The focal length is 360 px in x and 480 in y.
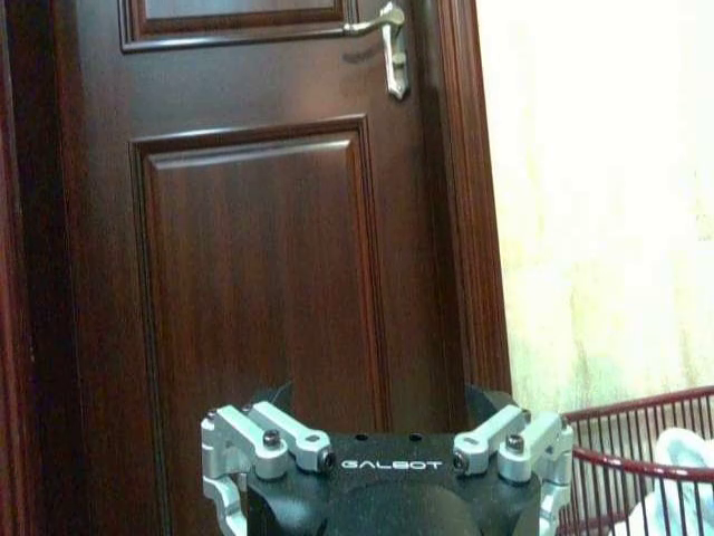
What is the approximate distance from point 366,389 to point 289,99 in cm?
44.5

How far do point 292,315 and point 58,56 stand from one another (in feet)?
1.797

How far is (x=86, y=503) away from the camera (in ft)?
2.068

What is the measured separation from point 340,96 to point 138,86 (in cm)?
37.5

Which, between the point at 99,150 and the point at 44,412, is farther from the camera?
the point at 99,150

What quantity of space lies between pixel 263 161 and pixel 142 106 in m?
0.232

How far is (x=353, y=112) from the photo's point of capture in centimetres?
71.2

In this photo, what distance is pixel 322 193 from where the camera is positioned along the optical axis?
2.306 ft

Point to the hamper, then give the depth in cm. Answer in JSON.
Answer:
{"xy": [624, 463], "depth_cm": 45.3}

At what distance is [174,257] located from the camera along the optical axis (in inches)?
26.24

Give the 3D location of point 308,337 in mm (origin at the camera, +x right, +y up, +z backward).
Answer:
(-103, -94, -693)

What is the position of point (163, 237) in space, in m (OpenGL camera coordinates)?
(-0.367, 0.048, -0.665)

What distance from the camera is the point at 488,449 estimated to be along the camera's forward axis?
137 millimetres

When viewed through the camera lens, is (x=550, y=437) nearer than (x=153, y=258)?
Yes

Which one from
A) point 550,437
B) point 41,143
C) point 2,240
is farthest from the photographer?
point 41,143

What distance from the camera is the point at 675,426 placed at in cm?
63.5

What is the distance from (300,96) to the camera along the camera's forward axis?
70.2cm

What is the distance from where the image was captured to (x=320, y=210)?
27.61 inches
